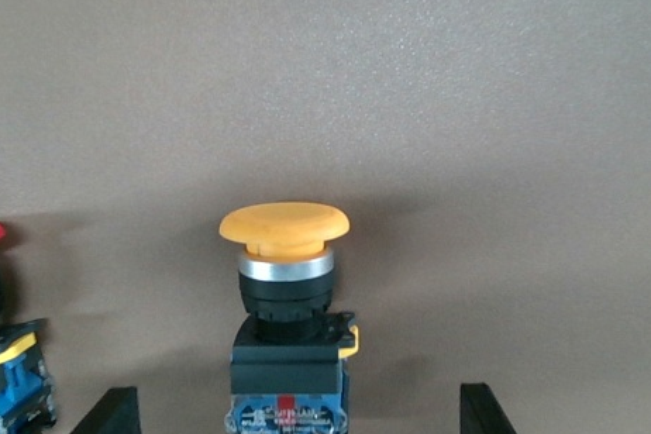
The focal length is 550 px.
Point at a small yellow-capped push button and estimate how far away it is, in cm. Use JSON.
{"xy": [286, 230], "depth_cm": 15.5}
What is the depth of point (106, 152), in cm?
18.4
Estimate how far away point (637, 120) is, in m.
0.176
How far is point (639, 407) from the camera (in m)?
0.187
